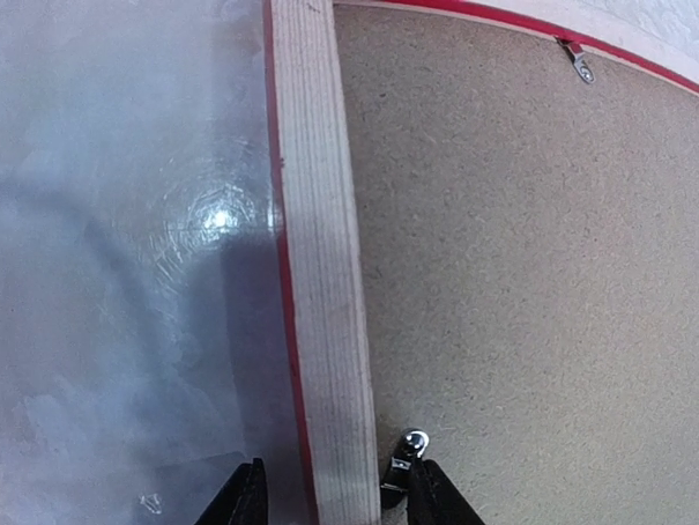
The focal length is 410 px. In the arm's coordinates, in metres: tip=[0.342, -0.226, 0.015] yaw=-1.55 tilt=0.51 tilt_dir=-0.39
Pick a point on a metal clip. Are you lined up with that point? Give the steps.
Metal clip: pixel (574, 51)
Where the gripper would land: (335, 480)
Gap right in the image ~ 0.084 m
Gap up in the image ~ 0.124 m
Image right, in the arm's axes = (cos(yaw), sin(yaw)) = (cos(-1.55), sin(-1.55)) = (0.021, -1.000)
Image up, in the arm's axes = (-sin(yaw), cos(yaw)) = (1.000, 0.021)
Move = gap right * image right + gap up * image up = 0.084 * (0.021, -1.000) + 0.124 * (1.000, 0.021) = (0.126, -0.081) m
Goal = tip + move = (0.342, -0.226) + (0.126, -0.081) = (0.468, -0.307) m
Distance to move = sqrt(0.126**2 + (-0.081)**2) = 0.150 m
Lined up (within 0.02 m)? 0.150 >= 0.02, so no
